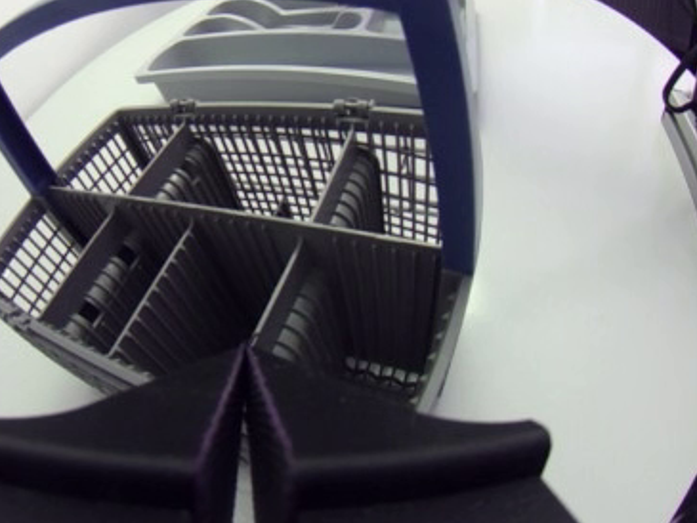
the spot at column 138, row 405-to-spot at column 520, row 241 depth gap = 22.7 centimeters
depth margin the spot at column 44, row 138 over the spot at column 140, row 489 = 44.4 centimeters
viewer distance to the basket at column 222, row 245 = 17.5 centimeters
larger camera distance the spot at column 94, row 317 or the spot at column 552, row 83 = the spot at column 552, row 83
the spot at column 155, row 123 camera depth = 23.1 centimeters
